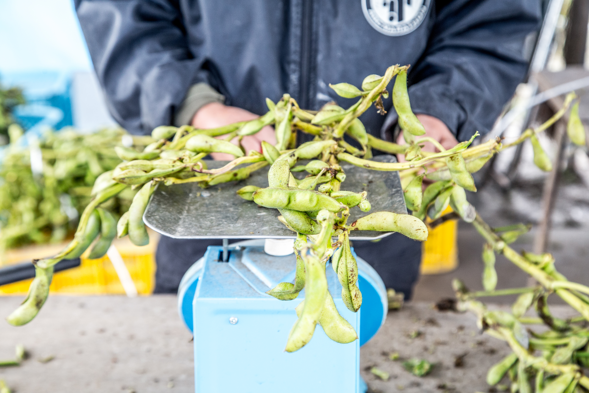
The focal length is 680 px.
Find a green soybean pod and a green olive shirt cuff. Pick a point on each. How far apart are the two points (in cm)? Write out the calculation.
Green soybean pod: at (310, 304), depth ≈ 46.6 cm
Green olive shirt cuff: at (196, 102), depth ≈ 83.0 cm
Offset across the image ≈ 22.8 cm
Depth offset = 83.0 − 46.6 = 36.4 cm
Straight-line distance = √(offset across the image² + depth offset²) = √(22.8² + 36.4²) = 43.0 cm
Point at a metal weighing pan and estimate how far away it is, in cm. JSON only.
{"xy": [256, 218], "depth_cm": 57.6}
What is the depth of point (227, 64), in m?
0.868
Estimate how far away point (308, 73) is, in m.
0.860
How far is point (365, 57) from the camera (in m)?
0.828
